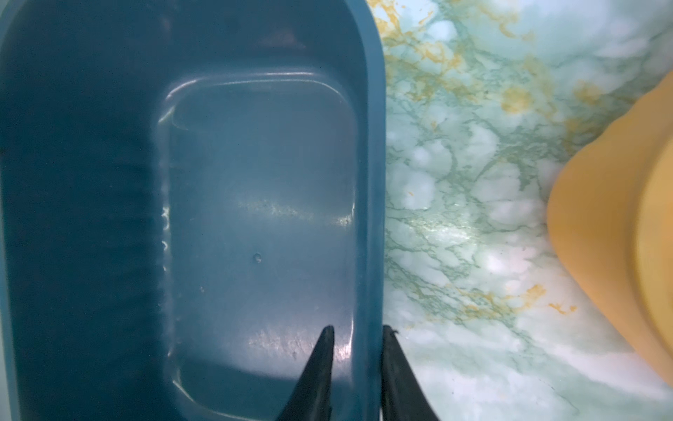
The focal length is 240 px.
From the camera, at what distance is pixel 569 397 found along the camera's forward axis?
0.134 m

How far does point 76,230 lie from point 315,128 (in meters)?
0.139

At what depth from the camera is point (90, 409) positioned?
133mm

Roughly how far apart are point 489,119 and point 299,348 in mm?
173

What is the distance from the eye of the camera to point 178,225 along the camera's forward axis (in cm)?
15.9

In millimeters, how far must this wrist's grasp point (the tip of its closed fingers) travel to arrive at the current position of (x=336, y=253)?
56

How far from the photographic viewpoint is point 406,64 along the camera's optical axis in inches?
5.33

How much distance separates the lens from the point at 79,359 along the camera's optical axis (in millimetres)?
129

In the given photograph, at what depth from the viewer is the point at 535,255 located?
0.132m

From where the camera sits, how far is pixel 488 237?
134mm

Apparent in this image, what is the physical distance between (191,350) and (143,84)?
0.165 m

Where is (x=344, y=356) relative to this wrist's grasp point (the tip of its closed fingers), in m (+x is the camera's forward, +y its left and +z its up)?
(0.053, 0.005, -0.038)

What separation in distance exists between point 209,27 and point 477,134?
0.152 m

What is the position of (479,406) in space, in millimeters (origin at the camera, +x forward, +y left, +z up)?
(141, -75, -113)

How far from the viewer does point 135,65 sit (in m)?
0.132

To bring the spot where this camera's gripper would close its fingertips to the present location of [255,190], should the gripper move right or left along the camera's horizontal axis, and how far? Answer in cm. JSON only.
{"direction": "left", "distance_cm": 6.1}

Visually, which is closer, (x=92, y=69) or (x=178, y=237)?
(x=92, y=69)

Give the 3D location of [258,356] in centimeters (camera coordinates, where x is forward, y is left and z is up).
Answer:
(15.6, 6.3, -9.4)

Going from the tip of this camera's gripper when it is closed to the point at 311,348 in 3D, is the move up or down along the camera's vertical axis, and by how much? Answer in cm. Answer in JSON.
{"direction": "down", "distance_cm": 3.5}

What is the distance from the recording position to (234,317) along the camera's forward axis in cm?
15.7

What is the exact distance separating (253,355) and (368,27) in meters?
0.182

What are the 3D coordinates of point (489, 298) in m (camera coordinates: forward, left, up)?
(0.136, -0.078, -0.050)
